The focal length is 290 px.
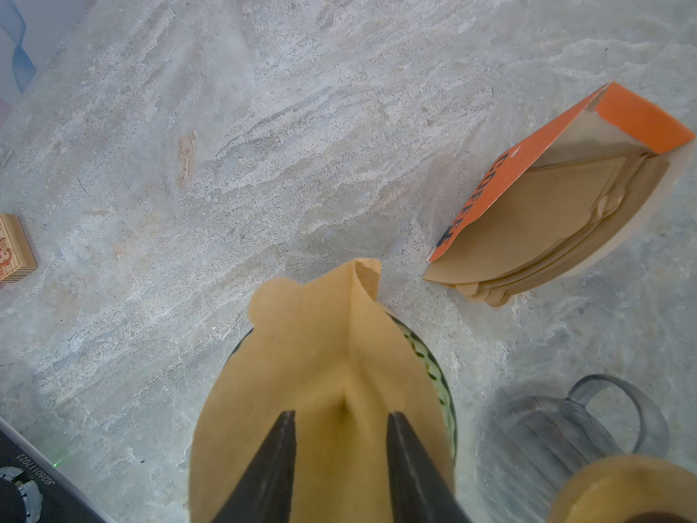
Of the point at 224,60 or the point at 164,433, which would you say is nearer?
the point at 164,433

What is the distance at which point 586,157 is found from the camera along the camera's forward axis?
0.662ft

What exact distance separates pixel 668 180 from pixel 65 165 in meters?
0.504

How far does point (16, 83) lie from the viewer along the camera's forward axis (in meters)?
0.358

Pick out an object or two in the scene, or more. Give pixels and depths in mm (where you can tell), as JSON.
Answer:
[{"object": "orange cardboard box", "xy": [552, 145]}, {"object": "brown paper coffee filter", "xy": [321, 358]}, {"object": "marble-look tabletop", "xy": [262, 135], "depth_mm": 295}, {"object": "small wooden block", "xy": [8, 246], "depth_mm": 285}, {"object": "smoky grey glass jug", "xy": [556, 435]}]

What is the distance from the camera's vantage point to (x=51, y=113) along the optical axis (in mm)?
313

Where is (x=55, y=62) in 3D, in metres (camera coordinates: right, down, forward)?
(-0.328, -0.210, 0.319)

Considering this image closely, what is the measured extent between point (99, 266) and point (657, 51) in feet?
1.875

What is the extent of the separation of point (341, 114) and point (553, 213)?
20.3cm

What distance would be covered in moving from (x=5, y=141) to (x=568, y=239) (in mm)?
549

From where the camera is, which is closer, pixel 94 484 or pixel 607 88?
pixel 607 88

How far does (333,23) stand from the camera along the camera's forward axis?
0.989ft

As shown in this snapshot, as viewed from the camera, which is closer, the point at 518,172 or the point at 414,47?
the point at 518,172

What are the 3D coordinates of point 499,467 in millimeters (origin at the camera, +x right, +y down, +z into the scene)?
(112, 144, 221)

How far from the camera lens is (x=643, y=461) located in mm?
155

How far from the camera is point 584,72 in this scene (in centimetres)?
28.1

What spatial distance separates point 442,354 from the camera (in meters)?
0.266

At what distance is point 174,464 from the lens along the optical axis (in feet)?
0.890
